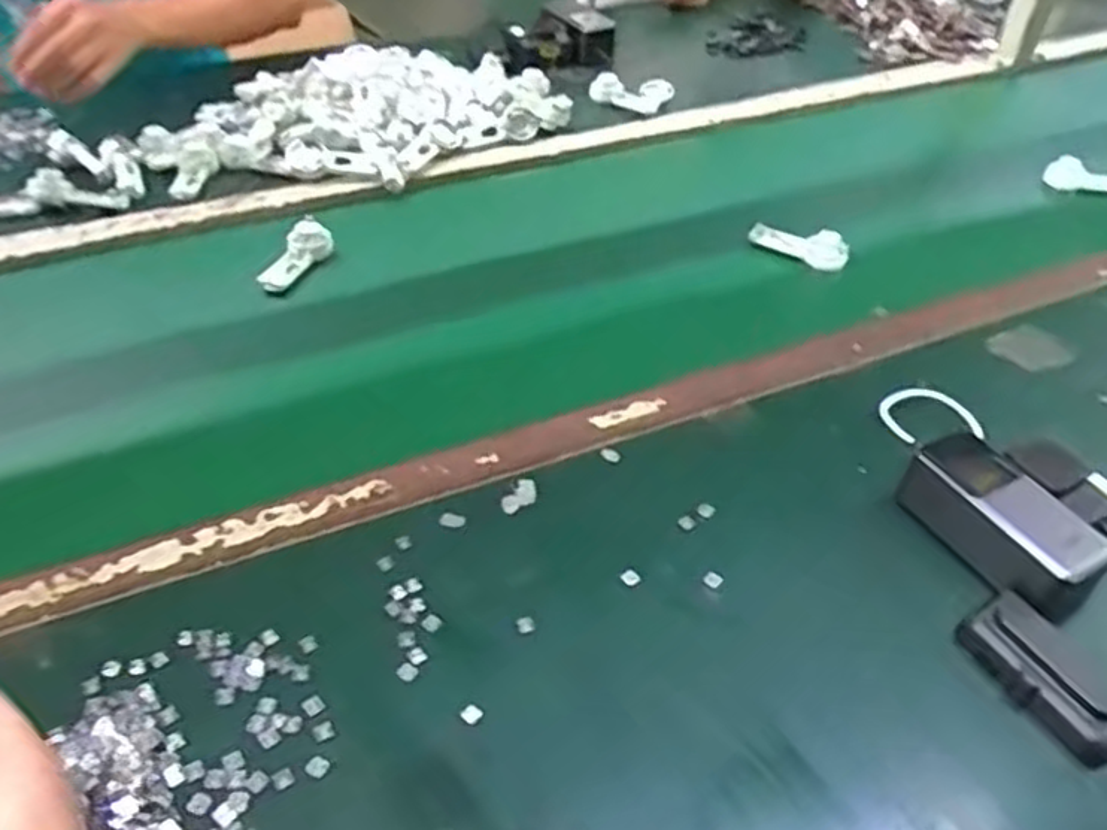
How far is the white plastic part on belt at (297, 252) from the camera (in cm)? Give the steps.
Opposite edges: (263, 289), (325, 227)
Real span ~ 8.1 cm
Apparent span = sqrt((325 - 263)**2 + (289 - 227)**2) = 88 px
Focal length ~ 940 px
Depth = focal length * real span / apparent span = 940 * 8.1 / 88 = 86.5 cm
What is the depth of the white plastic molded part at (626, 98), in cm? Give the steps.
Opposite edges: (588, 88), (672, 99)
Real span ~ 10.5 cm
Apparent span = sqrt((672 - 588)**2 + (99 - 88)**2) = 85 px
Depth = focal length * real span / apparent span = 940 * 10.5 / 85 = 116.1 cm
